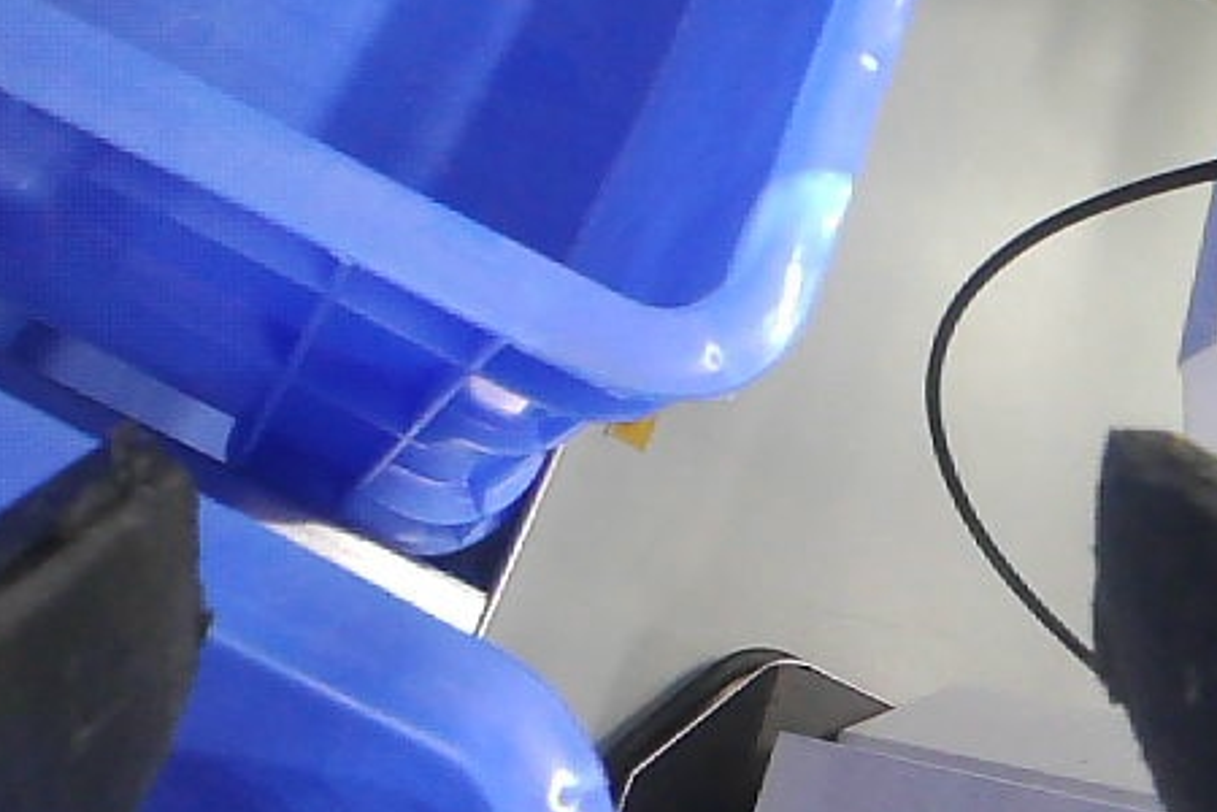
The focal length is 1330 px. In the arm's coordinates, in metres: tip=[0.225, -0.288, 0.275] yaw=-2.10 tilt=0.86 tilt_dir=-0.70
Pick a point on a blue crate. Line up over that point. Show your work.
Blue crate: pixel (742, 307)
Spot straight below the gripper: (502, 718)
Offset right in the image ≈ 0.034 m
Offset up in the image ≈ 0.063 m
Image right, in the arm's axes = (cos(yaw), sin(yaw)) = (cos(-2.10), sin(-2.10)) = (-0.505, -0.863)
Image up, in the arm's axes = (-sin(yaw), cos(yaw)) = (0.863, -0.505)
Move = offset right * image right + offset up * image up = 0.034 * (-0.505, -0.863) + 0.063 * (0.863, -0.505) = (0.037, -0.061) m
New position = tip + move = (0.225, -0.288) + (0.037, -0.061) = (0.262, -0.349) m
Distance to move = sqrt(0.037^2 + (-0.061)^2) = 0.071 m
Already lined up (within 0.02 m)? 0.071 >= 0.02, so no
